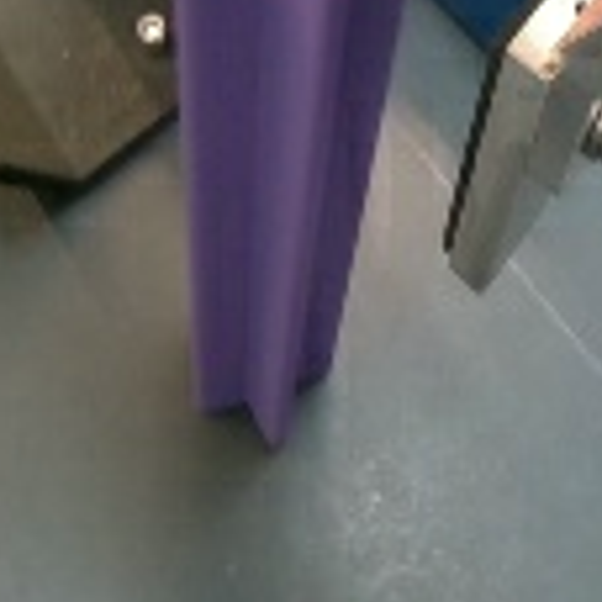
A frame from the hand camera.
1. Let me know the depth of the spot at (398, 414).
Estimated at 25.4 cm.
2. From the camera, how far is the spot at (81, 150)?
The depth is 27.0 cm.
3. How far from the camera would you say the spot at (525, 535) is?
Maybe 24.5 cm.
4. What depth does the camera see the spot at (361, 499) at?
24.4 cm, roughly.
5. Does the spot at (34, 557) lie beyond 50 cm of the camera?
no
